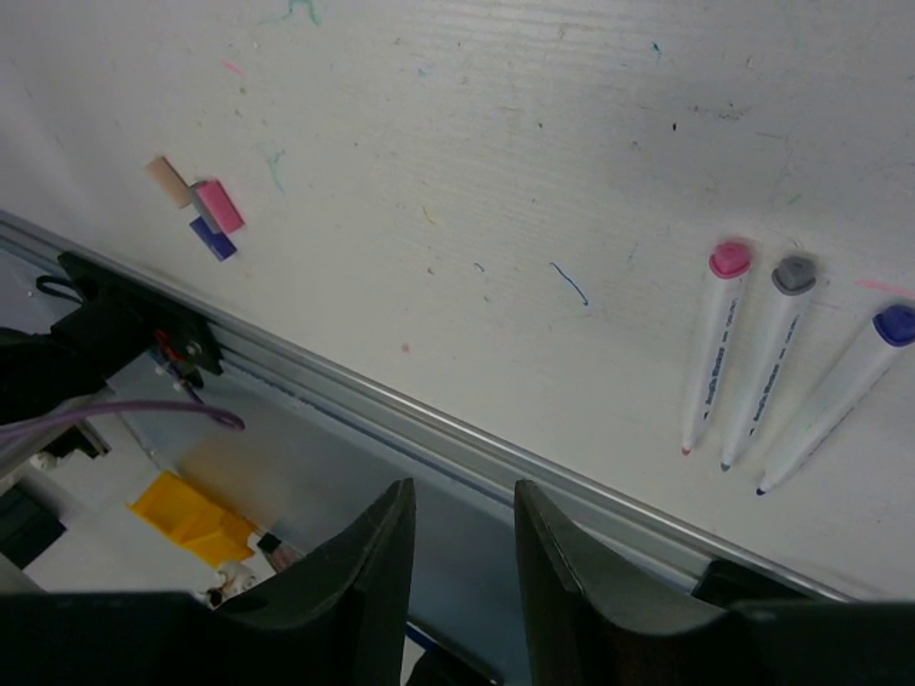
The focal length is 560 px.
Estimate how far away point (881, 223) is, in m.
0.16
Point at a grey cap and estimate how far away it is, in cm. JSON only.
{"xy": [795, 275], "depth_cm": 17.4}
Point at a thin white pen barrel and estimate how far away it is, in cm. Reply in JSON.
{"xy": [868, 356], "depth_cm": 18.3}
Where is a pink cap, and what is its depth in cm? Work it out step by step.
Pixel: (729, 260)
Edges: (730, 242), (730, 277)
Size in the image = 277 - 242 = 35 px
Actual size ≈ 1.2 cm
Distance = focal length × actual size / size in the image = 560 × 1.2 / 35 = 19.2 cm
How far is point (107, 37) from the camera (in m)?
0.29
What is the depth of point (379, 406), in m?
0.40
